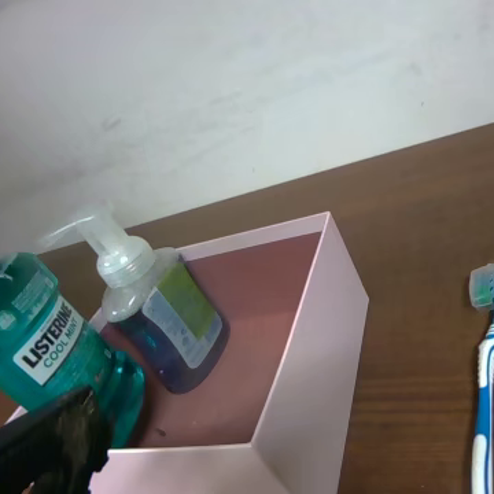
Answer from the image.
* **the blue toothbrush at (487, 281) depth along approach from fingertips (centimetres):** 22
* **finger-to-teal bottle at (8, 331) gap (centimetres):** 23
* **the blue toothbrush at (487, 281) horizontal side vs hand:** right
